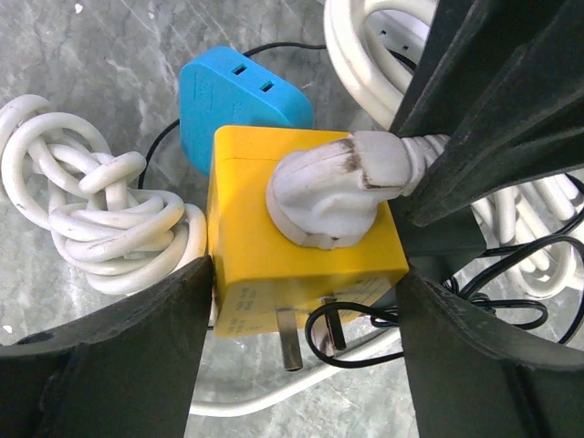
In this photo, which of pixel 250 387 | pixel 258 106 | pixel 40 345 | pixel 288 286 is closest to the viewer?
pixel 40 345

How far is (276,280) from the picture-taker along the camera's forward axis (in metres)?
0.113

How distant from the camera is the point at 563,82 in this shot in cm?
6.7

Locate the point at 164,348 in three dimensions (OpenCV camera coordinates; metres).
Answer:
(-0.033, 0.034, 0.104)

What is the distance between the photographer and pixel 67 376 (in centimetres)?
6.6

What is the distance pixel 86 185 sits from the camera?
0.160 meters

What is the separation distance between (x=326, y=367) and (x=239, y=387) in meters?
0.052

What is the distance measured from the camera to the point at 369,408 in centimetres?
23.1

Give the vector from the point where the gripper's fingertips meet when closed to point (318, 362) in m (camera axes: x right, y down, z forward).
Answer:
(0.010, 0.065, 0.078)

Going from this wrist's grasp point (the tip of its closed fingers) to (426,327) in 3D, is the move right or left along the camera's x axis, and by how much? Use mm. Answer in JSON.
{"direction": "right", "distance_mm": 31}

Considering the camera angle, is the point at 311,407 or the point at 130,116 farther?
the point at 311,407

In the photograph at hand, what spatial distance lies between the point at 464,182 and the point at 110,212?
4.97 inches

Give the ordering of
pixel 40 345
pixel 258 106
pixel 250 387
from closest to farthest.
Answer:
pixel 40 345 → pixel 258 106 → pixel 250 387

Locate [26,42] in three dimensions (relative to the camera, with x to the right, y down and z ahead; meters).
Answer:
(-0.133, -0.089, 0.207)

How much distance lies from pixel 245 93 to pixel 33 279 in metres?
0.166

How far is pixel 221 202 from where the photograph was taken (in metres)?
0.119

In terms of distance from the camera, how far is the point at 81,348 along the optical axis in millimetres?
71

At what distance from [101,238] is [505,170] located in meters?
0.136

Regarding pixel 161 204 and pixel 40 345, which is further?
pixel 161 204

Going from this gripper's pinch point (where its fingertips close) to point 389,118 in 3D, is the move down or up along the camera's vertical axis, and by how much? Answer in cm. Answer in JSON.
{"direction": "up", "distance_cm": 5.3}

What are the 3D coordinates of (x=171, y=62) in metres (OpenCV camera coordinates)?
(-0.062, -0.080, 0.207)

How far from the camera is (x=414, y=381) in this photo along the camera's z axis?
117mm

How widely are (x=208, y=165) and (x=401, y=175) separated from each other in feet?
0.346

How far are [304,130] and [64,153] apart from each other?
0.340 ft

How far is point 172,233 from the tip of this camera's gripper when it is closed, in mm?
56

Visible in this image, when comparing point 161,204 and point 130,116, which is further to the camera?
point 130,116

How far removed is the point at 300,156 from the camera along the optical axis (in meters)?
0.111
